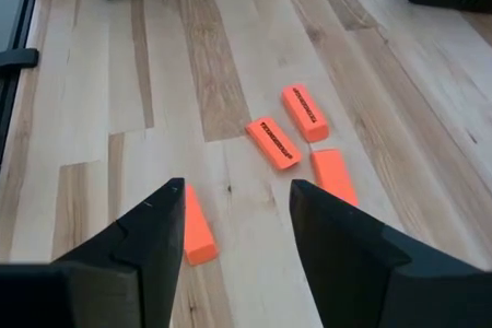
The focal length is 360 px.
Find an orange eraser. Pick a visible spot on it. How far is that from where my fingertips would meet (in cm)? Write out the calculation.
Where the fingertips would meet: pixel (240, 194), depth ≈ 10.9 cm
Orange eraser: pixel (303, 108), depth ≈ 31.9 cm
Forward = object depth - fingertip depth = 31.9 - 10.9 = 21.0 cm
Right of the fingertips ≈ 7.7 cm
Down from the fingertips ≈ -4.1 cm
Total distance = √(forward² + right² + down²) = √(21.0² + 7.7² + (-4.1)²) = 22.7 cm
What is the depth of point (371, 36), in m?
0.39
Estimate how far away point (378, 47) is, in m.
0.38
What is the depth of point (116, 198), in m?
0.29
